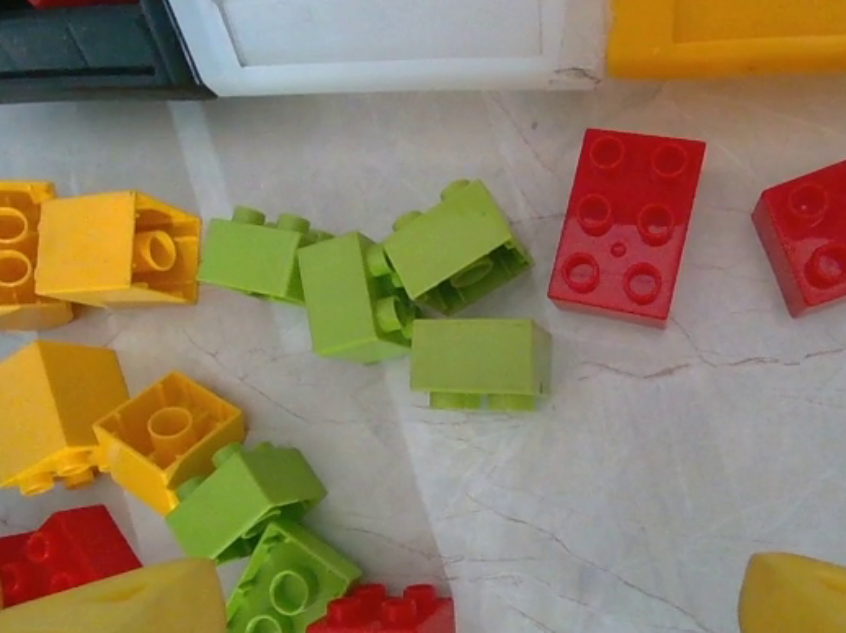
(1) A point one quarter of the way from the yellow brick at [40, 402] toward the red lego at [845, 230] lies on which side of the yellow brick at [40, 402], left or right?
Solution: right
(2) If the goal is to get the yellow brick at [40, 402] farther from the photo's vertical midline, should I tap its left or right side?
Solution: right
(3) If a loop walks image rows from top to bottom, which of the red lego at [845, 230] or the yellow brick at [40, 402] does it hit first?
Solution: the red lego
(4) Suppose the picture is shown in a mirror. Does the red lego at [845, 230] then appear on the right?
Solution: no
